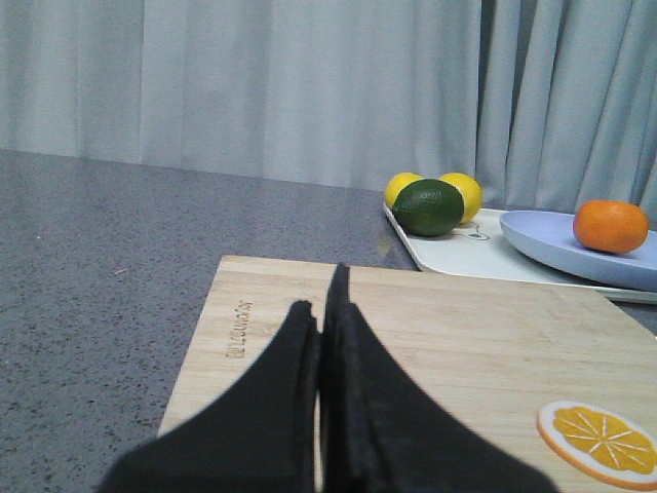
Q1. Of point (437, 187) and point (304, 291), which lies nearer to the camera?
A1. point (304, 291)

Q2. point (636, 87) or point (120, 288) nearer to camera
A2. point (120, 288)

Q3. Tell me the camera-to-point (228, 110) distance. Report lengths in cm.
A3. approx. 75.4 centimeters

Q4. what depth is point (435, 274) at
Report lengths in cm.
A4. approx. 43.9 centimeters

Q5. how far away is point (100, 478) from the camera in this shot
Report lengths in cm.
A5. approx. 21.0 centimeters

